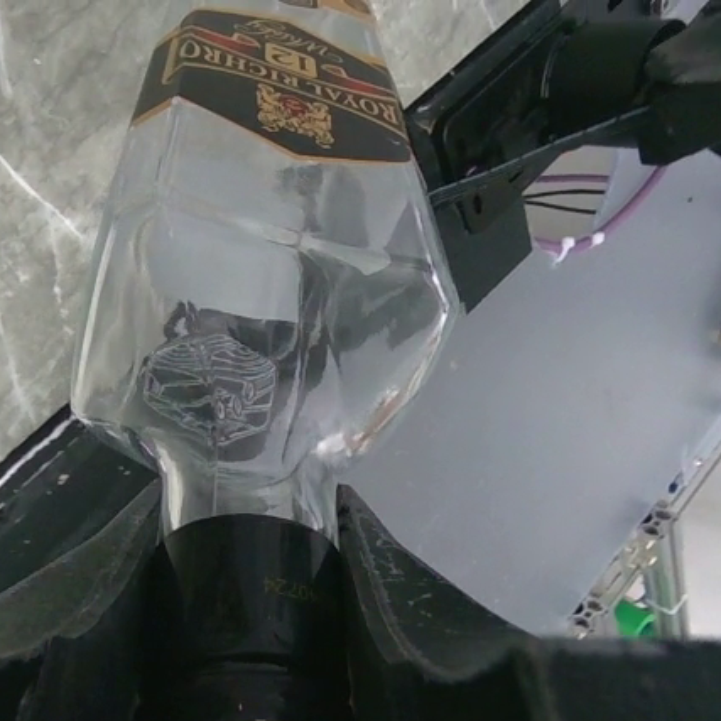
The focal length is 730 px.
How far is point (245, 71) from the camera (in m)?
0.15
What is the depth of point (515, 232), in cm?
43.5
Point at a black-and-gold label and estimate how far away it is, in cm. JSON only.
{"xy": [259, 71], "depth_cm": 15.1}
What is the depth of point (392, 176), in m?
0.14
